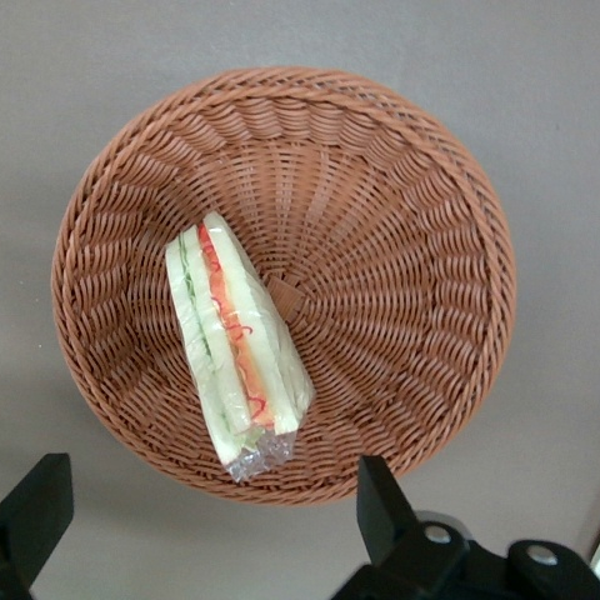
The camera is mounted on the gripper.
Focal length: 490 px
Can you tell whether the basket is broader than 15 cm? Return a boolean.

True

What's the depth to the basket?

About 33.0 cm

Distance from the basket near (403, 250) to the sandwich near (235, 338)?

About 13.7 cm

